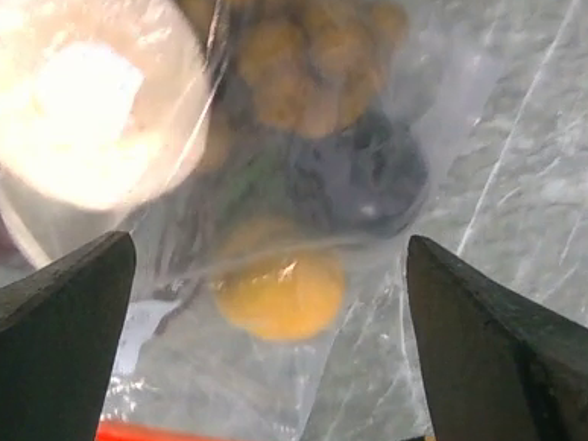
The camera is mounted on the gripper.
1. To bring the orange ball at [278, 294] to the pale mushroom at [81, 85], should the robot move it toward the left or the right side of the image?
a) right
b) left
b
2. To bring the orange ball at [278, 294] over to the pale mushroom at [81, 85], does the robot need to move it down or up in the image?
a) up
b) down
a
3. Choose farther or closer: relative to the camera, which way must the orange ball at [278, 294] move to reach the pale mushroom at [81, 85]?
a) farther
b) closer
b
